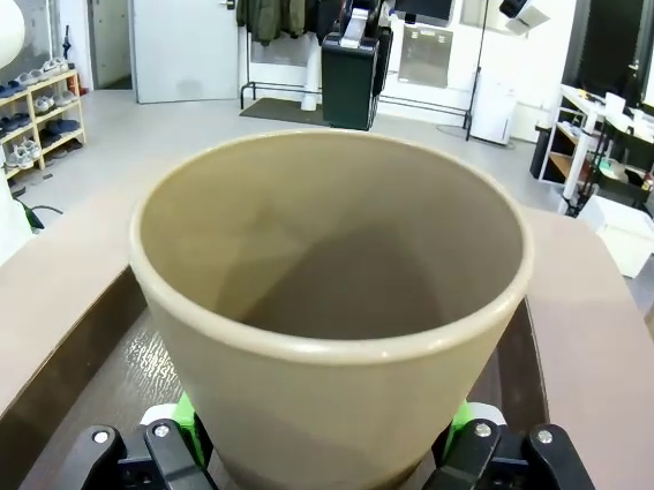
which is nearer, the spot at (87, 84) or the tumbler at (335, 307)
The tumbler at (335, 307) is nearer.

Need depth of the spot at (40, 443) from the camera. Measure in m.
0.177 meters from the camera.

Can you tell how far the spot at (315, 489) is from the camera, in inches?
I'd say 3.3 inches.

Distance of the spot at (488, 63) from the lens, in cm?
319.3 centimeters or so.

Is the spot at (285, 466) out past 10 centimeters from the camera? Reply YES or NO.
NO.

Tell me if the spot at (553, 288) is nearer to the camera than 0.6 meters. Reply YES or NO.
YES.

